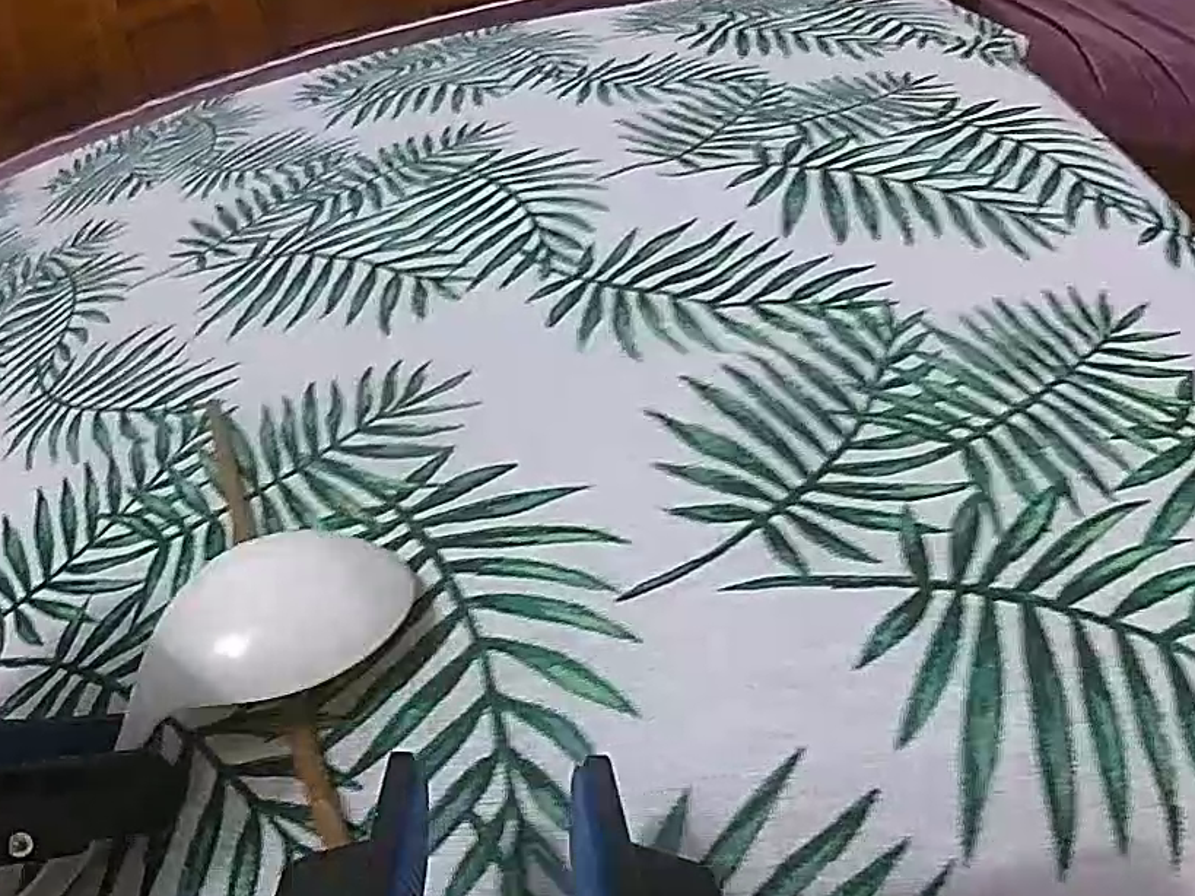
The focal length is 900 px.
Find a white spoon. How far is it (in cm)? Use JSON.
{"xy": [288, 612], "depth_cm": 17.9}
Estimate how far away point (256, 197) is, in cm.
40.5
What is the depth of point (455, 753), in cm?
17.3
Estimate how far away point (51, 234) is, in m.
0.47
